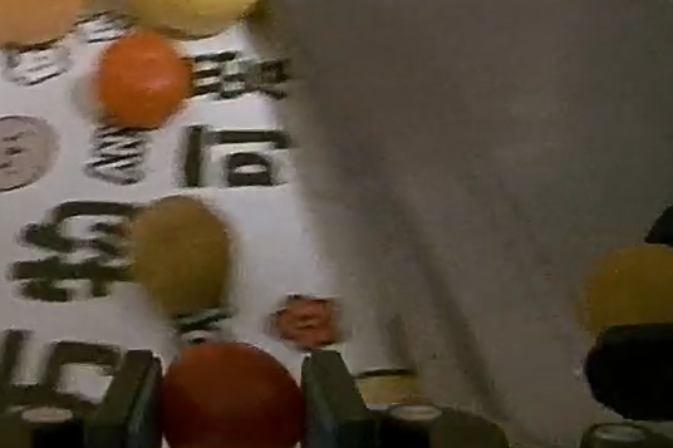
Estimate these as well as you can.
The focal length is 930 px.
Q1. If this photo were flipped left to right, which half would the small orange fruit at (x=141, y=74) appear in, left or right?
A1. Right.

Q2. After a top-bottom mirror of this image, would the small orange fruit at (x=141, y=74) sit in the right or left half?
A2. Left.

